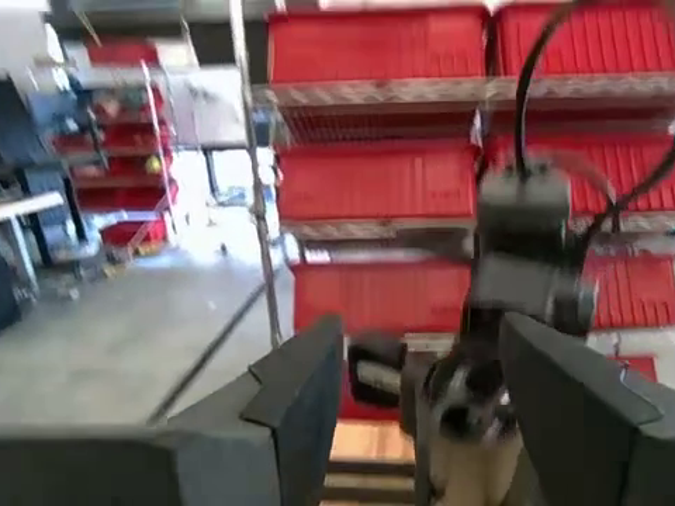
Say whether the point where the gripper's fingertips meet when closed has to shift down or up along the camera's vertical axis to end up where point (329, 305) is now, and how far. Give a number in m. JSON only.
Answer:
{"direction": "down", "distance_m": 0.125}

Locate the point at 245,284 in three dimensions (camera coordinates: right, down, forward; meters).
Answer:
(-0.664, 0.233, 3.425)

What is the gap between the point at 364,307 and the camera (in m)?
1.250

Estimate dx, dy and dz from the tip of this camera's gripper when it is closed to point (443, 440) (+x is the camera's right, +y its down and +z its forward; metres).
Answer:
(0.042, 0.093, 0.159)

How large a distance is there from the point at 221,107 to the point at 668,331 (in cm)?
337.1

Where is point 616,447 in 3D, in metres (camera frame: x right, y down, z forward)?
(0.039, 0.027, 0.059)

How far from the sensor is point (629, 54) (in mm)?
854

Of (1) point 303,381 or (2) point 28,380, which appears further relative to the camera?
(2) point 28,380

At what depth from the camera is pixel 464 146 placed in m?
1.073

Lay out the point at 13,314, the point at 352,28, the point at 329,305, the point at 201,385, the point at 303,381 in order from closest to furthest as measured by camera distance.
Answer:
1. the point at 303,381
2. the point at 352,28
3. the point at 329,305
4. the point at 201,385
5. the point at 13,314

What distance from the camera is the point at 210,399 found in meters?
0.067

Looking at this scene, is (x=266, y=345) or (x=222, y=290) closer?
(x=266, y=345)

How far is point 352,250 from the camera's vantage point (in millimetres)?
1267

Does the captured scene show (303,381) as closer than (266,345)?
Yes

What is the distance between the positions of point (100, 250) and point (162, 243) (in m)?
0.454

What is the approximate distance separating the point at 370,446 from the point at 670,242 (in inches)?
39.35

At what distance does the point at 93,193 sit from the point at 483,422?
4133mm

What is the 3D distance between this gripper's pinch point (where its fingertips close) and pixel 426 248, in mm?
1148

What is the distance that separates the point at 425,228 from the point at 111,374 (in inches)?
79.18

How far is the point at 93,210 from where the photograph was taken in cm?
382.4

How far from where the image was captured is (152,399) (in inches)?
84.83

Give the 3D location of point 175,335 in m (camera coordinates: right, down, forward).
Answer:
(-0.936, 0.480, 2.749)

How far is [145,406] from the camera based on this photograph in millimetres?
2117

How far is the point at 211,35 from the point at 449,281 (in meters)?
2.799

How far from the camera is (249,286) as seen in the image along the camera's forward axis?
3388 millimetres

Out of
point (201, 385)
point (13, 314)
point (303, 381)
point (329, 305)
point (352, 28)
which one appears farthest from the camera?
point (13, 314)

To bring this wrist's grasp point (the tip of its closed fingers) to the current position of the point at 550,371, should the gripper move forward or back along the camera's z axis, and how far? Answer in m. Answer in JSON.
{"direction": "back", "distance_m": 0.030}
